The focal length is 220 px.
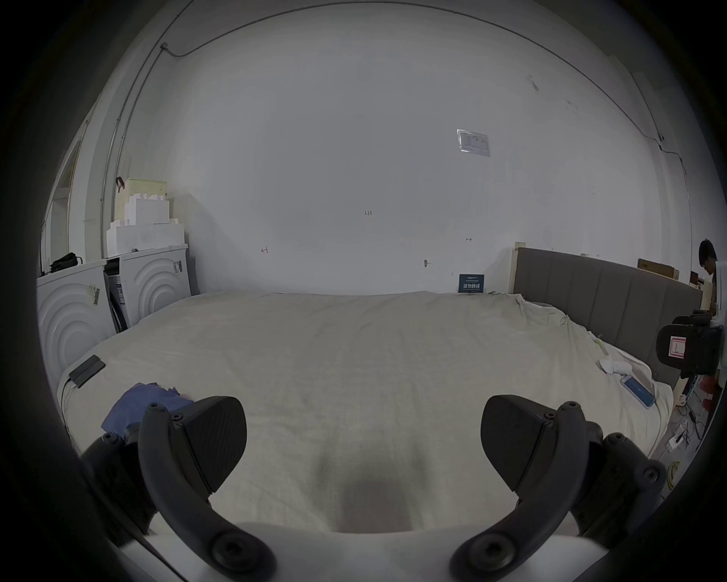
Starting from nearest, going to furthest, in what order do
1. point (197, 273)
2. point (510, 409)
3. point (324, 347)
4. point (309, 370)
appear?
point (510, 409) → point (309, 370) → point (324, 347) → point (197, 273)

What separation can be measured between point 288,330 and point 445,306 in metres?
0.686

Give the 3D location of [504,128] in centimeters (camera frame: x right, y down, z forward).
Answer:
(94.9, -111.1, 96.6)

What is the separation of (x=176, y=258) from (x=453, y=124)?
195.8 centimetres

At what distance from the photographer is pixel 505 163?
103.7 cm

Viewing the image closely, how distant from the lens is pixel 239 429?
0.071 metres

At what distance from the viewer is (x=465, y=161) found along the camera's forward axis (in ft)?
3.475

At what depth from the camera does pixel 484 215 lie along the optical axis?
44.70 inches

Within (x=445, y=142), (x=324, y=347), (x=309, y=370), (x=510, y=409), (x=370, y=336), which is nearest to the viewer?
(x=510, y=409)

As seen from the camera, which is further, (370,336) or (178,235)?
(178,235)

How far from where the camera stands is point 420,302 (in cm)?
103.6

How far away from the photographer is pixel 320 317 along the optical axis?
82.7 cm

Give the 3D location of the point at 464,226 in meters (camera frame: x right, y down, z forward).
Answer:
(0.602, -0.392, 1.160)

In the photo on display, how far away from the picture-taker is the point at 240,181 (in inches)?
44.13

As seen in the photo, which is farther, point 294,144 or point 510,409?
point 294,144

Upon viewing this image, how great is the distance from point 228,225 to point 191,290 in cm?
61.5

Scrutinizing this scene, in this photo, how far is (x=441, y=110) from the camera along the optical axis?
3.186 ft

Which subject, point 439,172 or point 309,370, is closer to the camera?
point 309,370

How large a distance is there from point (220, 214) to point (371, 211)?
101.5 cm

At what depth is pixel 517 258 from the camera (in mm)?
1095

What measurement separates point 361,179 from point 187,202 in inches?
51.34

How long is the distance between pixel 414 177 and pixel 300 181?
0.667 meters

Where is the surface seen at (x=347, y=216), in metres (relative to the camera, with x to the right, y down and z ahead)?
(-0.099, -0.429, 1.173)
